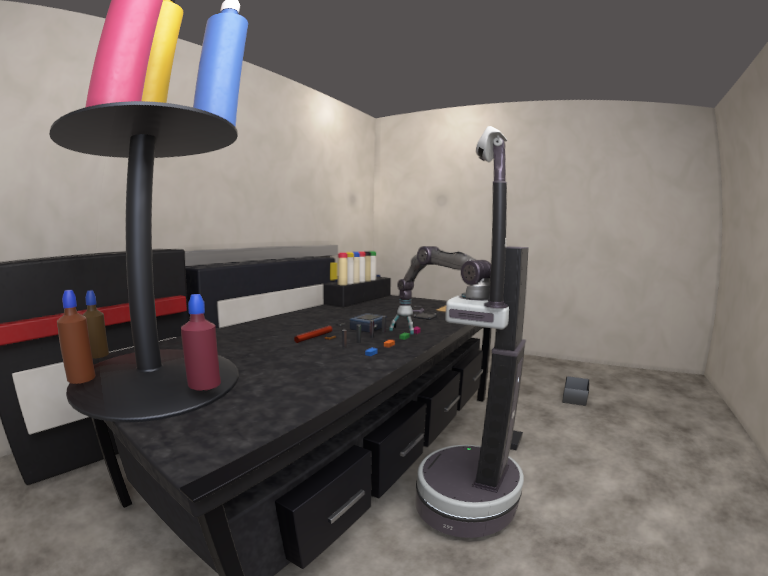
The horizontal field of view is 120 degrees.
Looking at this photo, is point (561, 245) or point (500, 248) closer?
point (500, 248)

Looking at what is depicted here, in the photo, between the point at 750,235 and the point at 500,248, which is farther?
the point at 750,235

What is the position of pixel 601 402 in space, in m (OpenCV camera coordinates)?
(1.875, 0.987, 2.679)

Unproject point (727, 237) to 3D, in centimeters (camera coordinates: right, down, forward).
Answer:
(354.2, -52.1, 258.5)

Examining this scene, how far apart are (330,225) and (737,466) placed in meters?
4.478

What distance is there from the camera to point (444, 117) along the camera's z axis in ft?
13.963

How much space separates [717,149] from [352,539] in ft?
15.635

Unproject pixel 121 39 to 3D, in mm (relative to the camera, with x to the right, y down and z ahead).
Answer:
(-788, -746, 721)

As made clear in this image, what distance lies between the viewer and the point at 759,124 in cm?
163.8

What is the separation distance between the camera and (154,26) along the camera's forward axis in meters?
0.817

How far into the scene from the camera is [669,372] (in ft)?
10.356

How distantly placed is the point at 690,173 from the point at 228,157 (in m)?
4.657

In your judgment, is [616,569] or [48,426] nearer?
[616,569]

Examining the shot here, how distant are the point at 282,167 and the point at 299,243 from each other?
2.682 feet

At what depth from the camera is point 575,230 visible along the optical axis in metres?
3.642

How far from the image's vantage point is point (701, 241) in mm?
2882

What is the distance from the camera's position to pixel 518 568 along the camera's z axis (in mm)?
1155

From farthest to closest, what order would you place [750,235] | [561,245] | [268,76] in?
[561,245], [268,76], [750,235]

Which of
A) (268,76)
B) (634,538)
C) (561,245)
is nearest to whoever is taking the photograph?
(634,538)

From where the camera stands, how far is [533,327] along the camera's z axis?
13.157 ft

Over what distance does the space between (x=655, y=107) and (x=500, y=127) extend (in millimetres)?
1899

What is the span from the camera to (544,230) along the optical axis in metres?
3.826

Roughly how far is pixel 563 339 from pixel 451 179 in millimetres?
2331
